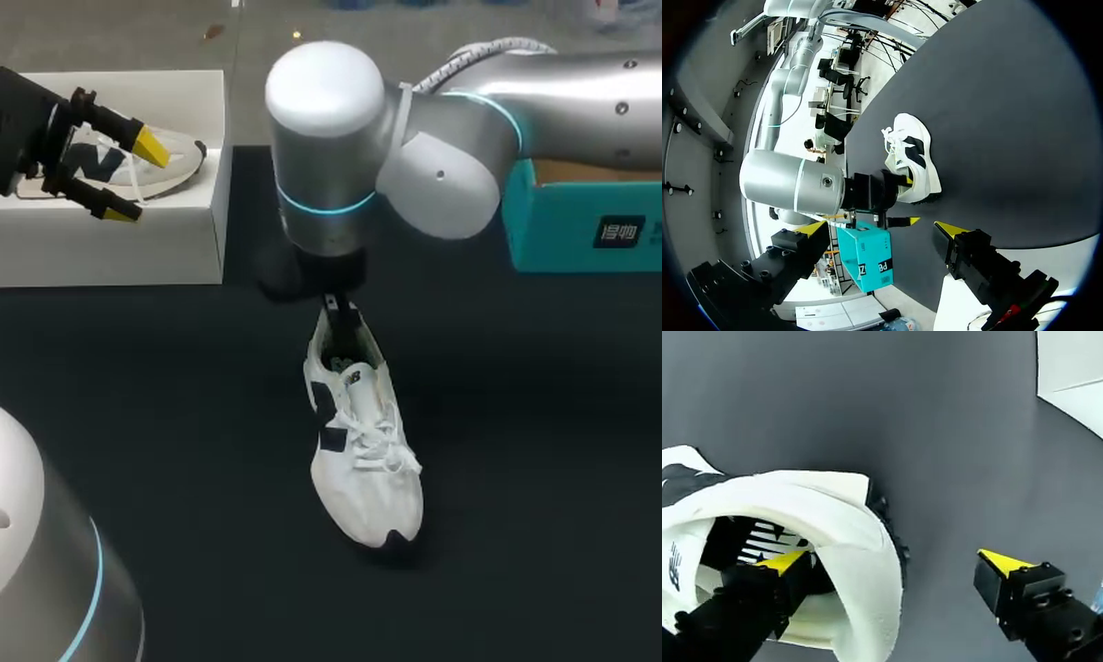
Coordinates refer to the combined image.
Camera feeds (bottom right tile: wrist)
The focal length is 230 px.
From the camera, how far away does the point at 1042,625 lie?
4.7 cm

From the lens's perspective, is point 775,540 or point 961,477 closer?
point 775,540

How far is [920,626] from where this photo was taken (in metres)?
0.198

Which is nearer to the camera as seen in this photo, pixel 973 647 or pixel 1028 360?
pixel 1028 360

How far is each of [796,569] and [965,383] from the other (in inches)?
7.07

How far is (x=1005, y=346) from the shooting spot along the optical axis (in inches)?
6.39

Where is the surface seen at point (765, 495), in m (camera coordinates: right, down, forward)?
(-0.047, 0.000, 0.084)

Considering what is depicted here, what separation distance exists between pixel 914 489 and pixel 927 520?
2.8 centimetres

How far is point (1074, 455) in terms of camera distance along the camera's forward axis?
7.58 inches

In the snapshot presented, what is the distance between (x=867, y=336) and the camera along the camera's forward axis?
148mm

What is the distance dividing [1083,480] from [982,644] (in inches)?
9.29

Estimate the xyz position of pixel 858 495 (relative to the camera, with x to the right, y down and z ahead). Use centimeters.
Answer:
(-1.2, -0.1, 11.8)

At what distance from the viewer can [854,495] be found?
0.116 m

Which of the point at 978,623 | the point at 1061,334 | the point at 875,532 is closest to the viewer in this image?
the point at 875,532

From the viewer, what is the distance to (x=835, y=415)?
0.514 feet

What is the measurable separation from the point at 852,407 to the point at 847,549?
0.116 meters

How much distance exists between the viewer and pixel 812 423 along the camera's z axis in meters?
0.156

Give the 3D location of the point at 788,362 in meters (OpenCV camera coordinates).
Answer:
(-0.075, -0.101, 0.144)

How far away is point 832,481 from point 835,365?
9.6 cm

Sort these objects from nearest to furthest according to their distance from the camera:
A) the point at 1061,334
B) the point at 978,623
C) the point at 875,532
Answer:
the point at 875,532, the point at 1061,334, the point at 978,623

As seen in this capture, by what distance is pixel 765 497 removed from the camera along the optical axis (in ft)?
0.273

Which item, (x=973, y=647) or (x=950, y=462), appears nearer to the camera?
(x=950, y=462)

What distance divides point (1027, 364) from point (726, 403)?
282 mm
